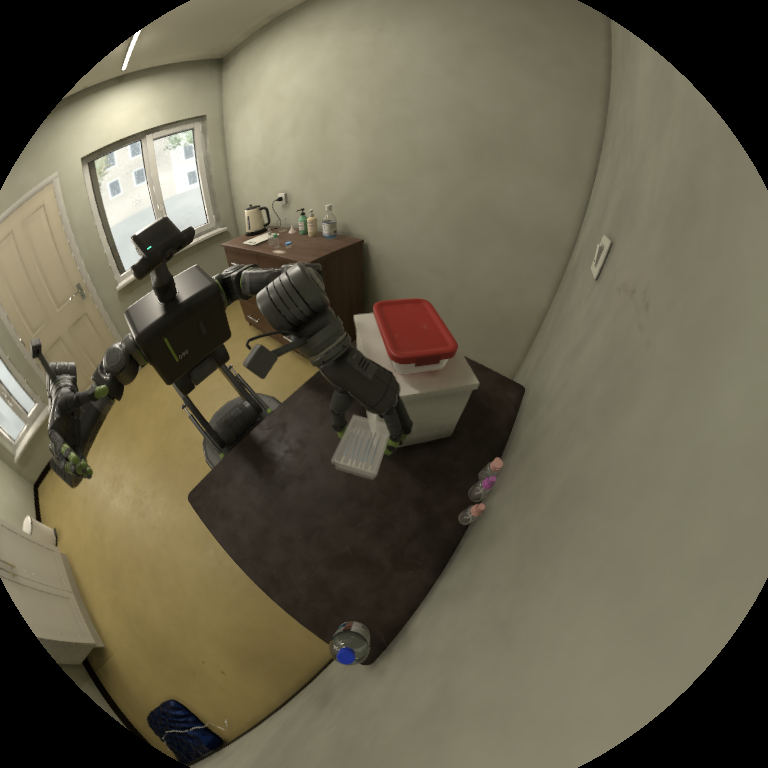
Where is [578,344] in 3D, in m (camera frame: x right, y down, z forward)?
(0.362, -0.074, 0.385)

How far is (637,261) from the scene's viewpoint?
0.191 meters

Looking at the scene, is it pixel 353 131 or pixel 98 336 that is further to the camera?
pixel 98 336

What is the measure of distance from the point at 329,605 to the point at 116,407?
8.274ft

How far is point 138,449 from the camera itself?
4.040 feet

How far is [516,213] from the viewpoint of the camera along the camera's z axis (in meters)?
0.842

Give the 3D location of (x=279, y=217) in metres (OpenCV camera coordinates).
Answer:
(-0.821, -1.307, 1.630)

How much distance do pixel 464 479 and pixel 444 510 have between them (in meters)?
0.097

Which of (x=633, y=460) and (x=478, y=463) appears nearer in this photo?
(x=633, y=460)

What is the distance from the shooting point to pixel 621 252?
0.252m

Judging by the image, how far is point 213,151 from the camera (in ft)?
4.159

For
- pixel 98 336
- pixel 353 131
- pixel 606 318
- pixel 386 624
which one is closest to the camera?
pixel 606 318

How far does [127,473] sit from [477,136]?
2782 mm

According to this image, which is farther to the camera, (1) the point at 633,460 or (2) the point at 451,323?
(2) the point at 451,323

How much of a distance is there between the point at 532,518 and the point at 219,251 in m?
2.904

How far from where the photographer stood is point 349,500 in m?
0.552

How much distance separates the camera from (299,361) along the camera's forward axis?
1.838 metres

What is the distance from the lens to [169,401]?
5.011 ft

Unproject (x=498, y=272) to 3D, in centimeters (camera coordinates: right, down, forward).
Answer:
(54.8, -53.4, 108.0)

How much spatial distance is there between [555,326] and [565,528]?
0.742m

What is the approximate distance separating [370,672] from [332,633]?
11.7 centimetres

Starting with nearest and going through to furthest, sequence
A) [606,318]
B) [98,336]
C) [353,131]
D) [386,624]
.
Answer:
1. [606,318]
2. [386,624]
3. [353,131]
4. [98,336]

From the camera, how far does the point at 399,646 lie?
11.44 inches
